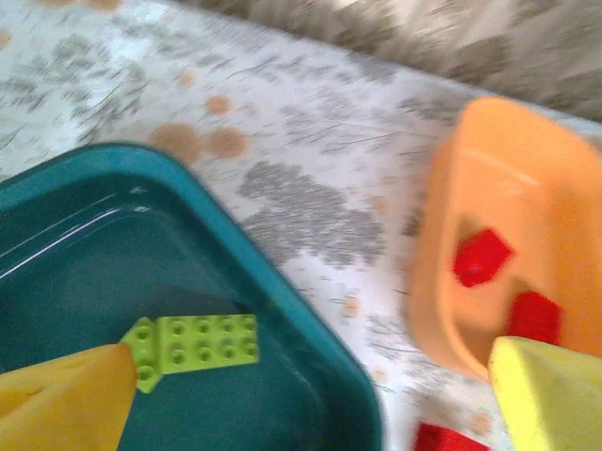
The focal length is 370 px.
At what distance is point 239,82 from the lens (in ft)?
1.093

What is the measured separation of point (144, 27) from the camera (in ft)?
1.068

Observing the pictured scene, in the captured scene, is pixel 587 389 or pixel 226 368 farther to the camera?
pixel 226 368

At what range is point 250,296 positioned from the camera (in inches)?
9.97

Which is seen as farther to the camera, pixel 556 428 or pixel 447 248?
pixel 447 248

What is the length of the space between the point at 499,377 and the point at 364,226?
9.00 inches

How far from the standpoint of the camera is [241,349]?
23.5cm

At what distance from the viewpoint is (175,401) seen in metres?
0.227

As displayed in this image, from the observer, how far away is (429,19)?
36.6cm

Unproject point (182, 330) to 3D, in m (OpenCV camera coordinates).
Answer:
(-0.072, 0.062, 0.216)

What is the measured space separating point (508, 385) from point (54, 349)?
0.796 ft

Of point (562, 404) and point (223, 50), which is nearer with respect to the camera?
point (562, 404)

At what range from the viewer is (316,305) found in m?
0.279

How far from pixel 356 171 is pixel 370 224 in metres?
0.052

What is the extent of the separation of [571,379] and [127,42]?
0.372 meters

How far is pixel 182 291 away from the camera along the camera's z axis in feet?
0.824

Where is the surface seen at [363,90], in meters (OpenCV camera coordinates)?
(0.061, -0.138, 0.373)

